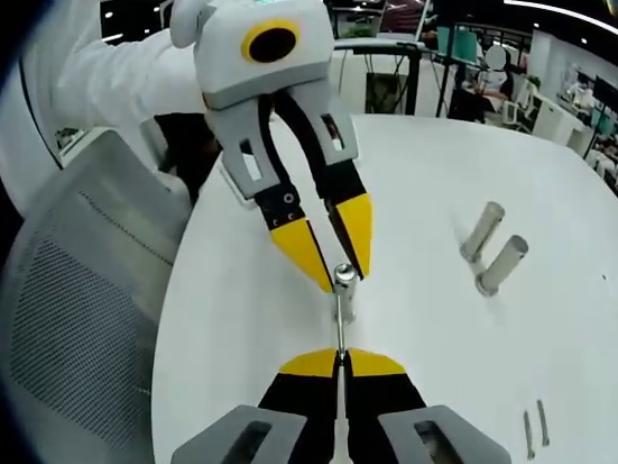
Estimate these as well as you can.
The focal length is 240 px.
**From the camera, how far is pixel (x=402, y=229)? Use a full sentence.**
In this image, the depth of pixel (x=402, y=229) is roughly 23.5 cm.

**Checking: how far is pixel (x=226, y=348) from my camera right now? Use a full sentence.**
From the lens, pixel (x=226, y=348) is about 16.8 cm away.

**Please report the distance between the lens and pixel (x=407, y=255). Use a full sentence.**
Along the camera's viewing axis, pixel (x=407, y=255) is 21.2 cm out.

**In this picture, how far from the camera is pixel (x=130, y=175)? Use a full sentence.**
From where the picture was taken, pixel (x=130, y=175) is about 22.4 cm away.

